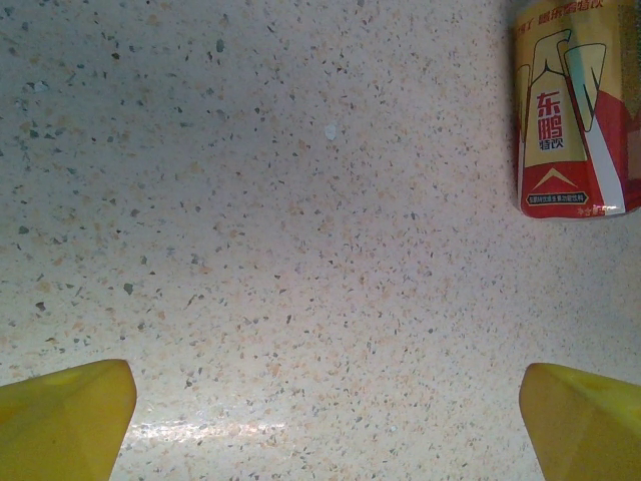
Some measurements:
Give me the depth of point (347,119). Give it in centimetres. 19.9 centimetres.
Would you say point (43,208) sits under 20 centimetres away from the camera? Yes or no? Yes.
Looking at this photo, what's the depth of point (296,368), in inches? 7.5 inches.
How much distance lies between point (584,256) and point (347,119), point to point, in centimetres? 29.0 centimetres.
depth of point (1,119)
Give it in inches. 4.9 inches.
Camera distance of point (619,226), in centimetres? 39.8 centimetres.
